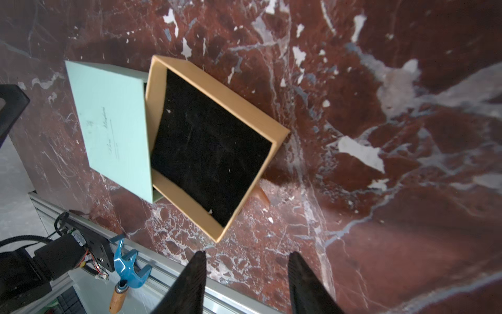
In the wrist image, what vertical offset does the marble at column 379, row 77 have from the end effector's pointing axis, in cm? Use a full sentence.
To bring the jaws onto the marble at column 379, row 77 vertically in the wrist view, the gripper should travel 8.2cm up.
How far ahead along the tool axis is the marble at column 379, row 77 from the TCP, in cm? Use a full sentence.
Along the gripper's pointing direction, the marble at column 379, row 77 lies ahead of the fingertips by 3.2cm.
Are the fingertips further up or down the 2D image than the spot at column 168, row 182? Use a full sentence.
The fingertips are further down in the 2D image.
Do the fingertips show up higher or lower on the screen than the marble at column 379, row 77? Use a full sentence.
In the image, the fingertips appear lower than the marble at column 379, row 77.
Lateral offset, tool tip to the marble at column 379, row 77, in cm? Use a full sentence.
The side-to-side move that centers the gripper on the marble at column 379, row 77 is 6.5cm to the right.
